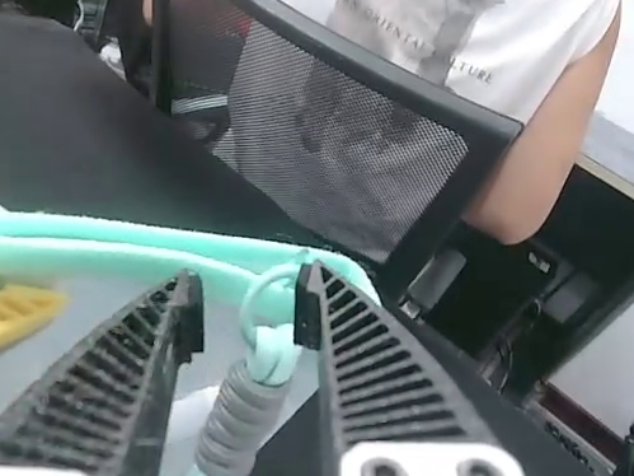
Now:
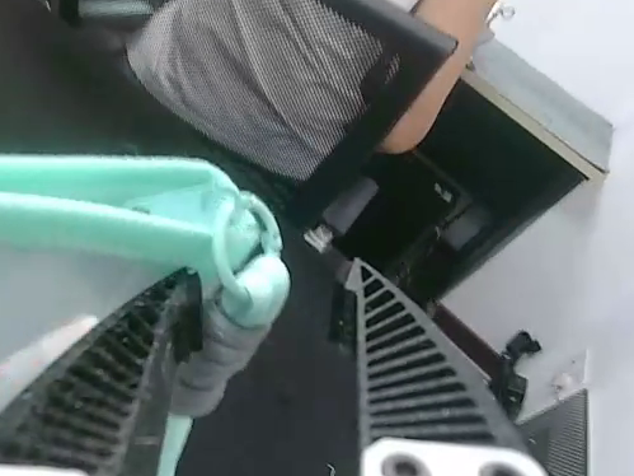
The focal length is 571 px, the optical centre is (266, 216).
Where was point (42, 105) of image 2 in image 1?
[148, 188]
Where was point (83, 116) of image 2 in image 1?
[182, 196]
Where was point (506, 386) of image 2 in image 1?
out of view
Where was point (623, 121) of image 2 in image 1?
out of view
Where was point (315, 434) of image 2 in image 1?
out of view
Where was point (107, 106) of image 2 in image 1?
[202, 186]
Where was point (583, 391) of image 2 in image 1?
out of view
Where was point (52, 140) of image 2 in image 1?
[157, 217]
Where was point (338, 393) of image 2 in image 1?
hidden
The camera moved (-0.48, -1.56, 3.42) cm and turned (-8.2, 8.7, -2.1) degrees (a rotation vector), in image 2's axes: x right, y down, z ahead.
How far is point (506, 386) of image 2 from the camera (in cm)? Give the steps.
Same point in image 1: out of view, so can't triangulate
Estimated depth ~ 160.8 cm
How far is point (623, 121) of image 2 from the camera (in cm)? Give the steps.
Same point in image 1: out of view, so can't triangulate
Estimated depth ~ 151.7 cm
